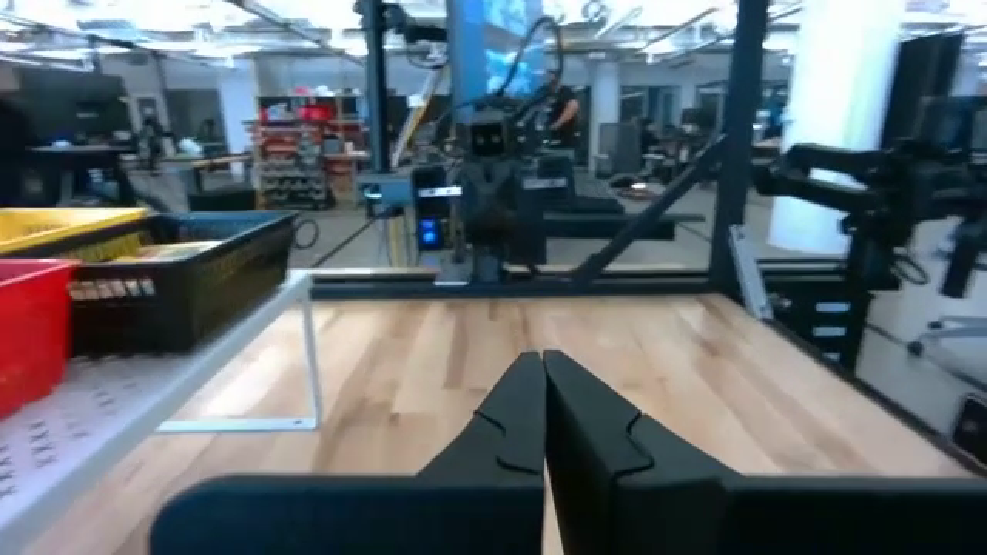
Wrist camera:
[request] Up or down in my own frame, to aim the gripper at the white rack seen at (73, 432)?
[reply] down
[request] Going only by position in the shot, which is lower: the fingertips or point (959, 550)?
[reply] point (959, 550)
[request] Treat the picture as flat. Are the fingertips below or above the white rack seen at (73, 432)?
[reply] above
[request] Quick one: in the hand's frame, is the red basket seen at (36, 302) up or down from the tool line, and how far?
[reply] down: 2.4 cm
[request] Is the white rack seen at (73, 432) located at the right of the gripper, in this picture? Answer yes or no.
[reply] no
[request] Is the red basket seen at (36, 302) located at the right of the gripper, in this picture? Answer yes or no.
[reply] no
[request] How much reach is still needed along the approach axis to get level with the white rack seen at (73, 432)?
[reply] 6.5 cm
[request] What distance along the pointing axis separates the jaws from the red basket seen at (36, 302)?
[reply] 9.5 cm
